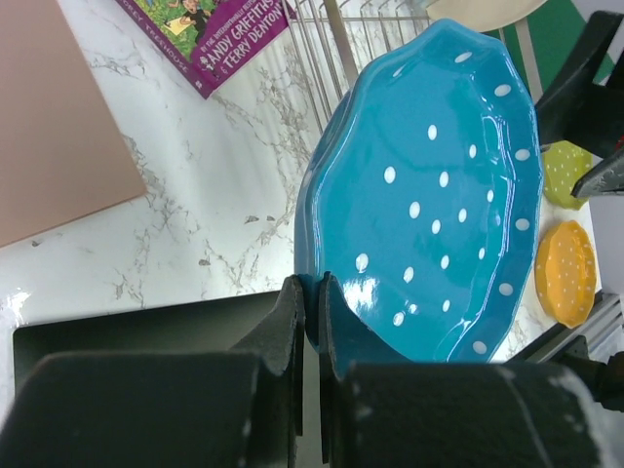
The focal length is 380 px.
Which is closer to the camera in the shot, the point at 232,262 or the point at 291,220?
the point at 232,262

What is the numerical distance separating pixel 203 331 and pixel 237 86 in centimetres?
23.6

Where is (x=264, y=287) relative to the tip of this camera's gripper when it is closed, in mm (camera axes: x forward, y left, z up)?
(231, 51, -33)

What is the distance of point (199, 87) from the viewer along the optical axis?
0.343 m

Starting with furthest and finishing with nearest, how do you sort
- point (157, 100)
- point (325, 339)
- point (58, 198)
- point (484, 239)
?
point (157, 100)
point (58, 198)
point (484, 239)
point (325, 339)

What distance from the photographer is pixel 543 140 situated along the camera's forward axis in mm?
321

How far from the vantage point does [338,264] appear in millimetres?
166

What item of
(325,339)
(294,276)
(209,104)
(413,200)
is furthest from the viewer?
(209,104)

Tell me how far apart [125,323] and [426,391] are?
0.327m

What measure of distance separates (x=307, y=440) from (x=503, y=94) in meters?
0.207

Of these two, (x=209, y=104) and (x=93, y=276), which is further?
(x=209, y=104)

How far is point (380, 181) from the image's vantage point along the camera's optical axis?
0.179 m

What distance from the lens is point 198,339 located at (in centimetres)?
34.0

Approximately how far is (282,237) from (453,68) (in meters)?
0.243

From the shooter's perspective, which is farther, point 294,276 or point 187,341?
point 187,341

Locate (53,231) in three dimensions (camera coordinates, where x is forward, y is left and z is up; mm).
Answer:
(286, 200, 3)

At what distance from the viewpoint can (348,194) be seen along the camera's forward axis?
0.166 metres

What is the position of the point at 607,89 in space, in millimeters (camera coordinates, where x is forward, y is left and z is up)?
(302, -232, 117)

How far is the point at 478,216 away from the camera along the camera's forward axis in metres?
0.235

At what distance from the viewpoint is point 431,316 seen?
0.218 meters

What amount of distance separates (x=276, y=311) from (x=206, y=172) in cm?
27.9

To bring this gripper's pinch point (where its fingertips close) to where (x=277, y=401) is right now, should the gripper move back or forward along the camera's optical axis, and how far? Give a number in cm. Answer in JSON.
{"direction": "back", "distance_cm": 10.1}

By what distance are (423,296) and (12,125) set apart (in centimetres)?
30.7

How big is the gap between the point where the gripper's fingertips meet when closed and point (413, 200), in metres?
0.079

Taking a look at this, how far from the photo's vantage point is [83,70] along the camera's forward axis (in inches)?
11.82

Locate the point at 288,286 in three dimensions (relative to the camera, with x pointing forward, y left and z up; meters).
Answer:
(0.125, 0.010, -0.017)

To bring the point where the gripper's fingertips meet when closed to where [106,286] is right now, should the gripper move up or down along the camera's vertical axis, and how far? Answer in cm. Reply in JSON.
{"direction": "down", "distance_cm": 2.2}
